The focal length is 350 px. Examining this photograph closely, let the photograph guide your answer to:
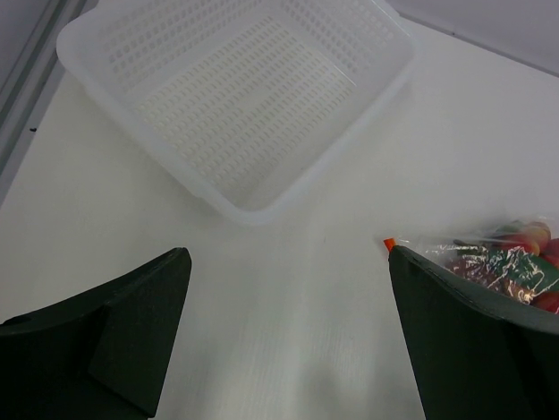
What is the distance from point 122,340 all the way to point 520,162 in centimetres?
64.5

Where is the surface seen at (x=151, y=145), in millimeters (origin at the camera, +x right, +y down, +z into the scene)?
(-113, -57, 310)

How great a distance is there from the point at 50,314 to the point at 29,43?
1.586 ft

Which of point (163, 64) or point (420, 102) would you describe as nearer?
point (163, 64)

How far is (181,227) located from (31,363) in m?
0.342

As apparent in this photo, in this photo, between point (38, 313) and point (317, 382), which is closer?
point (38, 313)

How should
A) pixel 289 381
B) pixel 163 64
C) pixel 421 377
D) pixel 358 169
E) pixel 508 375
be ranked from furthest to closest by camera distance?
1. pixel 358 169
2. pixel 163 64
3. pixel 289 381
4. pixel 421 377
5. pixel 508 375

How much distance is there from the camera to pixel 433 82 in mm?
566

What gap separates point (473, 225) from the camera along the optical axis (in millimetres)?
495

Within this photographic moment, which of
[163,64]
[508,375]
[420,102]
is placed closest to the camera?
[508,375]

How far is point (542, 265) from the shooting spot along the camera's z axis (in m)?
0.392

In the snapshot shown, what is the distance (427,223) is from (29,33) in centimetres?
56.3

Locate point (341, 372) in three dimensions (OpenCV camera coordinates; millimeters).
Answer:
(69, 182, 388)

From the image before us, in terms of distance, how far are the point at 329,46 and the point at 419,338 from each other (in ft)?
1.583

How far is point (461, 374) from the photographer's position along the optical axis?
0.086 m

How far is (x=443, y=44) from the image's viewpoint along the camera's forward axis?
1.974ft

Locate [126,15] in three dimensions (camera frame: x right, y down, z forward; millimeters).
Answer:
(-156, -198, 357)

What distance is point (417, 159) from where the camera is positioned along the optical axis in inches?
19.98

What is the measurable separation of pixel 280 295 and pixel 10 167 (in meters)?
0.323

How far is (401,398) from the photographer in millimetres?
395

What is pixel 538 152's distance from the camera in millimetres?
575

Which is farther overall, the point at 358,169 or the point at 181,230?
the point at 358,169

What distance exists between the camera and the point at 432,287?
103 mm
